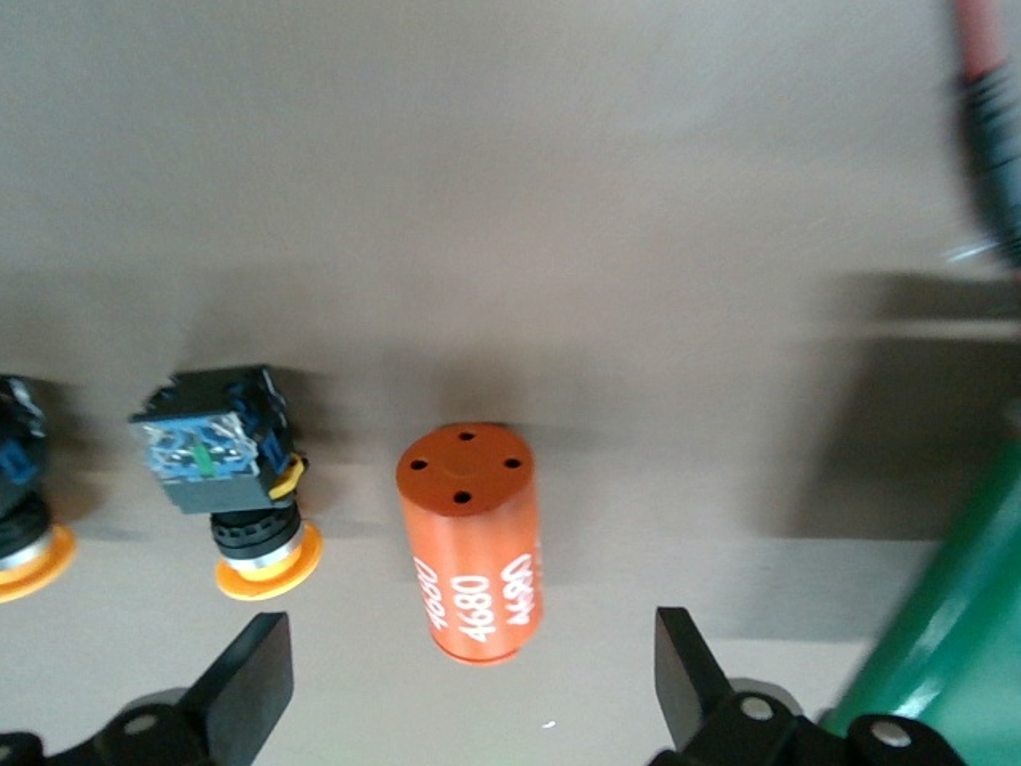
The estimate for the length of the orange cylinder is nine centimetres.
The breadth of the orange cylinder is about four centimetres.
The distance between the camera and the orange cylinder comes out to twenty centimetres.
